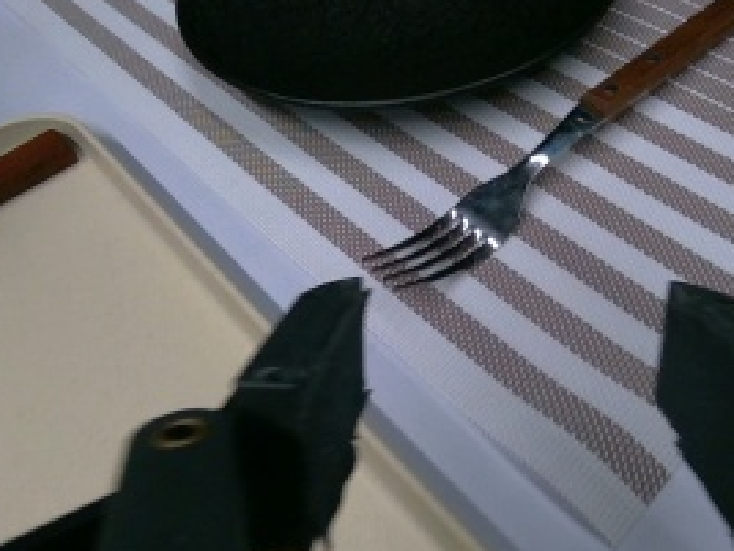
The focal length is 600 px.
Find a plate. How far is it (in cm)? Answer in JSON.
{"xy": [395, 12], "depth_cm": 27.8}
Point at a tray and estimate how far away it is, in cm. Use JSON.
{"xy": [50, 346], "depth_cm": 20.2}
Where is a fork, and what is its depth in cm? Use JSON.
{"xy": [623, 89], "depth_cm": 23.2}
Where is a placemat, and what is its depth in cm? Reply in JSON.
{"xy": [721, 165], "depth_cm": 22.3}
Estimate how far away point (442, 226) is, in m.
0.217
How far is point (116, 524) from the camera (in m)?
0.052
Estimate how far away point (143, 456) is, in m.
0.061
